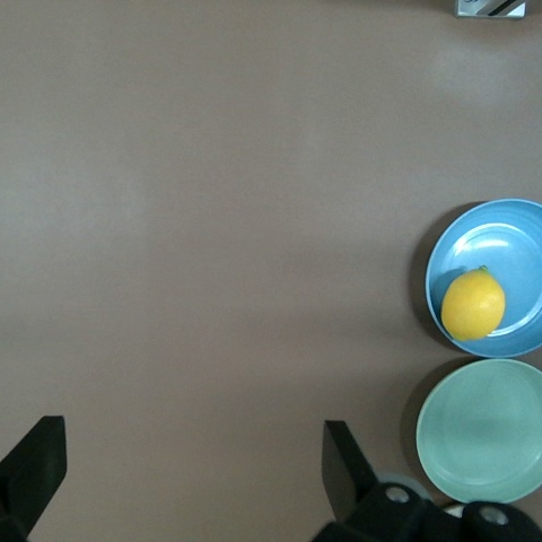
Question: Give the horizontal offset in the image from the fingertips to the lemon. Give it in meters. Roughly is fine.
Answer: It comes to 0.30 metres right.

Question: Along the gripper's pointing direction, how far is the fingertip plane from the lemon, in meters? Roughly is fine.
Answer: The lemon: 0.34 metres.

